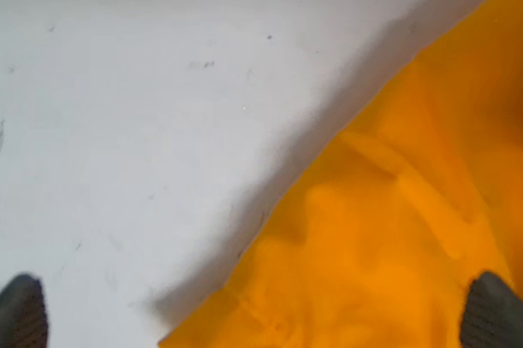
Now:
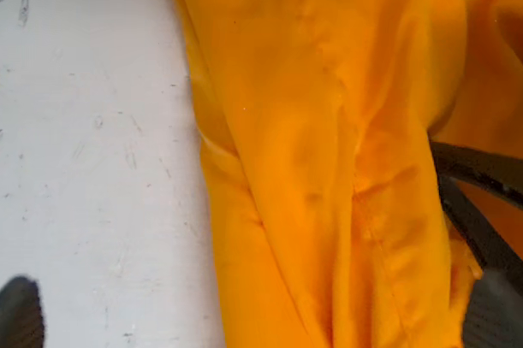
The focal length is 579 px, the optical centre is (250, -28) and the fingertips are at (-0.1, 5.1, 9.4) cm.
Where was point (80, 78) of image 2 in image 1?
[57, 200]
